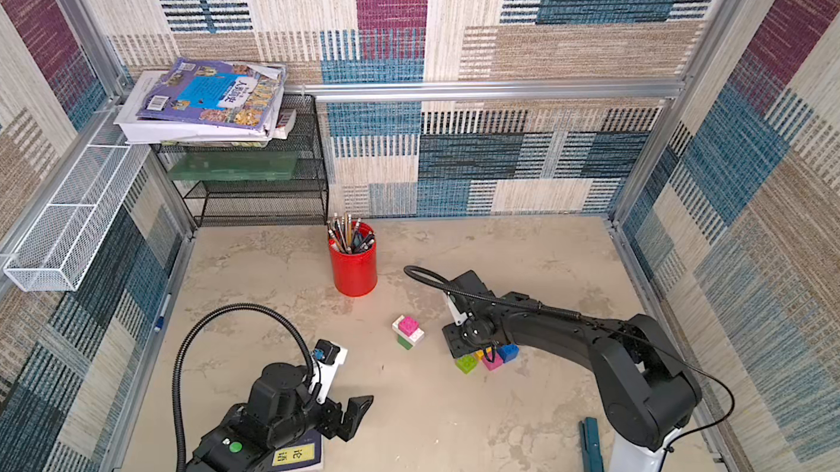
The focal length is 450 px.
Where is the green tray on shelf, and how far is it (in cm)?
(187, 165), 102.6 cm
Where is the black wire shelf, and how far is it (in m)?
(285, 143), 0.857 m
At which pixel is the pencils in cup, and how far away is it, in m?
(344, 234), 1.022 m
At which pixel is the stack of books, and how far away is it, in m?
(196, 101), 0.813 m
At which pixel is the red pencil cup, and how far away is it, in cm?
(354, 275), 103.9 cm
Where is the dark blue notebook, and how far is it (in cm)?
(304, 452), 83.1 cm
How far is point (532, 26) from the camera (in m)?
0.88
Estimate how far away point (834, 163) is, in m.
0.66
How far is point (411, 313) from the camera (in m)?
1.05
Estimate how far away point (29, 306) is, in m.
0.72
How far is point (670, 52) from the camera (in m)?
0.92
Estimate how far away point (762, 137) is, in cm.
78.7
